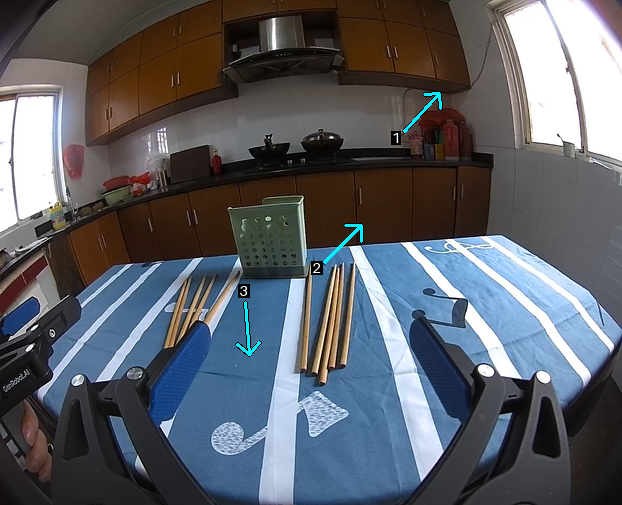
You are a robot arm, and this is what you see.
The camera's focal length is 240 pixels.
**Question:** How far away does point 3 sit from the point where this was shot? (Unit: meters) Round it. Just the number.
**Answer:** 0.27

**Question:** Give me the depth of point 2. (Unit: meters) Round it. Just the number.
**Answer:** 1.57

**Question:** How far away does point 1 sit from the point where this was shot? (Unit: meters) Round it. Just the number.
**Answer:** 1.64

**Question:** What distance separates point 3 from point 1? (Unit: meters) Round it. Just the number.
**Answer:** 2.48

